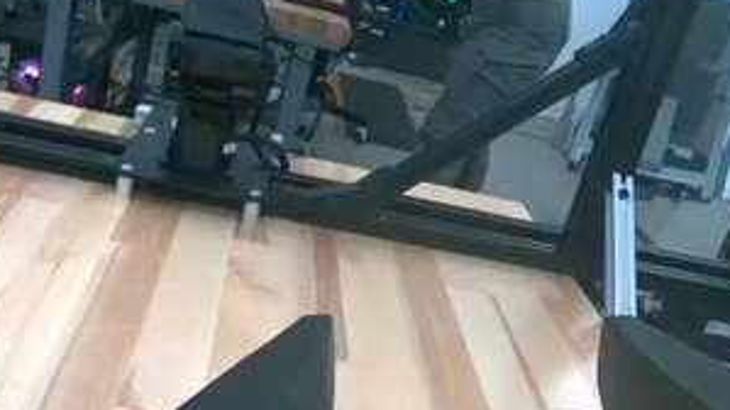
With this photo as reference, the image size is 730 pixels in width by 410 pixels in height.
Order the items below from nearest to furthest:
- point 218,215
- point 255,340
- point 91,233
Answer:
point 255,340 < point 91,233 < point 218,215

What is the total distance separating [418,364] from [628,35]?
0.342 meters

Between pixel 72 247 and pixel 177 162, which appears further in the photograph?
pixel 177 162

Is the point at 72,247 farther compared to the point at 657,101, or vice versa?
the point at 657,101

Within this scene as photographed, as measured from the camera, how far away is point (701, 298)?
755 millimetres

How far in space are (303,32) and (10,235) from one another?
148.3 cm

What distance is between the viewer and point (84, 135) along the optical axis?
2.359ft

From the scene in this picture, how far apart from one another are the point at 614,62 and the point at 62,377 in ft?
1.630

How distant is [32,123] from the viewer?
719 mm

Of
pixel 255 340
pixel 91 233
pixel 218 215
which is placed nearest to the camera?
pixel 255 340

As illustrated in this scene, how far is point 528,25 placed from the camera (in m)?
2.166

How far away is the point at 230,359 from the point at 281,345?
402 millimetres

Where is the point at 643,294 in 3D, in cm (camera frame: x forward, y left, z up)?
(75.4, -27.0, -8.6)

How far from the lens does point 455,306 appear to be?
2.047ft

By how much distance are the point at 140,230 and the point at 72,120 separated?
23.5cm

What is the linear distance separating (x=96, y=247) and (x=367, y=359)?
0.699ft

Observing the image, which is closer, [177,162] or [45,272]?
[45,272]

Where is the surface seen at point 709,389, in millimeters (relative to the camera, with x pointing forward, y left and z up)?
(80, -36, -19)

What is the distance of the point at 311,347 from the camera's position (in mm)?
94

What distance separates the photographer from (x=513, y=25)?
2.160m

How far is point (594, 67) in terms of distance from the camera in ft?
2.207

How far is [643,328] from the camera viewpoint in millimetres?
99

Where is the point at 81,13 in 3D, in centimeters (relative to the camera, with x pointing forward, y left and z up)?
(202.1, 70.9, 48.1)
